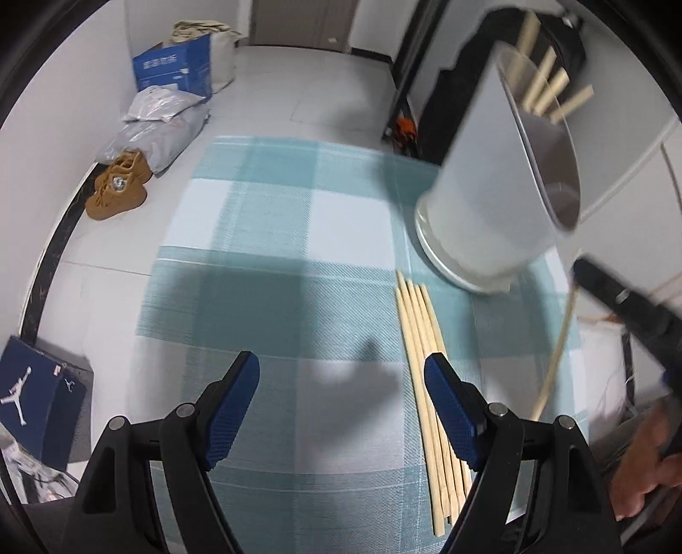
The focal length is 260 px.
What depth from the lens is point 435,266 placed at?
206 mm

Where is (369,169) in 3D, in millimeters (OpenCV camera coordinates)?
(30, -125, 249)

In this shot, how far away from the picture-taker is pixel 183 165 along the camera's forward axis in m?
0.724

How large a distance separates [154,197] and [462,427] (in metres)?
0.933

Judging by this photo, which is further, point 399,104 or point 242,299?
point 399,104

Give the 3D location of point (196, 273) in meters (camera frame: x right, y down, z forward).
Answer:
(-0.103, -0.013, 0.167)

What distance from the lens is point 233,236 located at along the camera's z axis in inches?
7.33

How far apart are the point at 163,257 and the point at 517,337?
0.309 meters

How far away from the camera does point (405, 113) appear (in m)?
1.068

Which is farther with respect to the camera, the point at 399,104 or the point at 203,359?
the point at 399,104

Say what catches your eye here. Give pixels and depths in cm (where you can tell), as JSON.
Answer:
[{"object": "holder", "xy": [503, 187], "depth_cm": 12.1}, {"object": "blue carton", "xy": [174, 72]}, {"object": "blue shoebox", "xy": [30, 388]}, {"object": "checked cloth", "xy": [277, 255], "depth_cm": 18.7}, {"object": "held chopstick", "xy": [554, 353]}]

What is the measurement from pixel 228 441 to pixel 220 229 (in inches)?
6.30

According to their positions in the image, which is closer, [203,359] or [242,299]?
[203,359]

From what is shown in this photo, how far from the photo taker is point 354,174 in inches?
9.51

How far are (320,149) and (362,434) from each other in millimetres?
261

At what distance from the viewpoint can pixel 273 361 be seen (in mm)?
157

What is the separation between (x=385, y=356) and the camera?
0.570 ft

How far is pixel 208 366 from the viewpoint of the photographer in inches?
5.72
